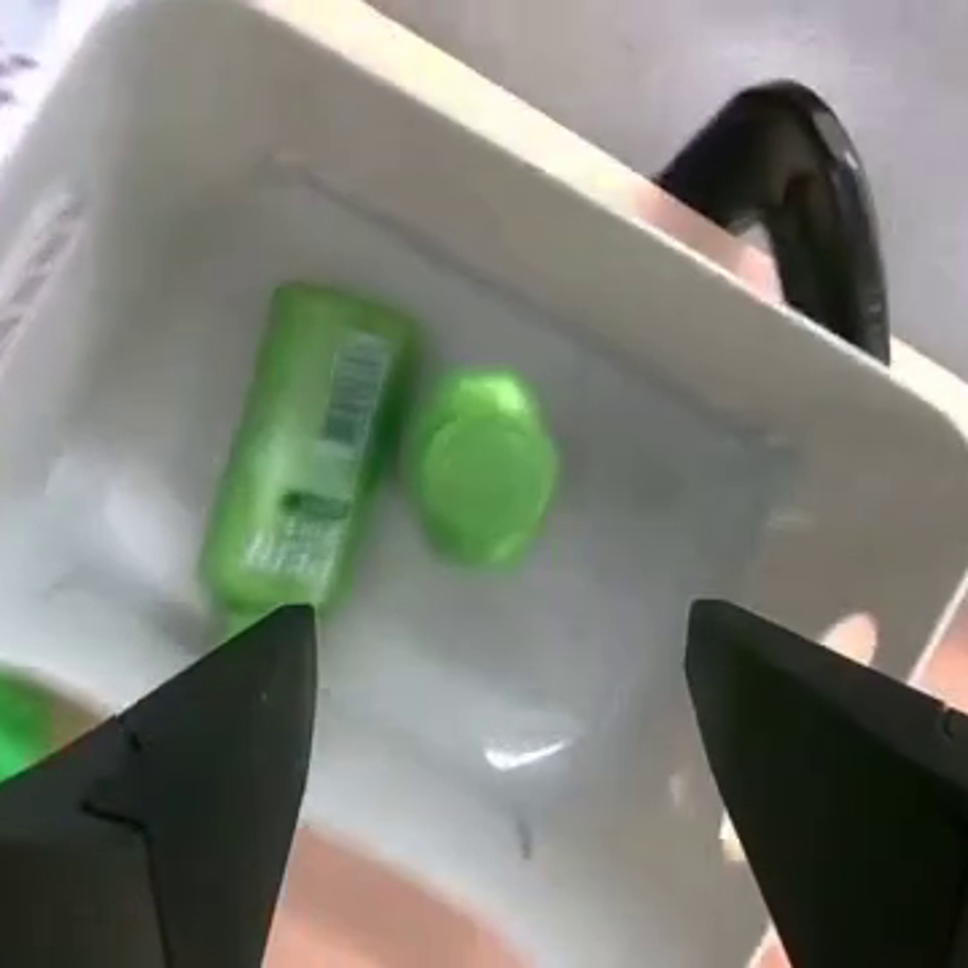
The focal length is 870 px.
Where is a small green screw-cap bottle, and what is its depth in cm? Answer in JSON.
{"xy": [485, 458], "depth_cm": 15.5}
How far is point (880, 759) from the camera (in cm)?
6.8
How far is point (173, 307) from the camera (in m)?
0.232
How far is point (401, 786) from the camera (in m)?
0.221
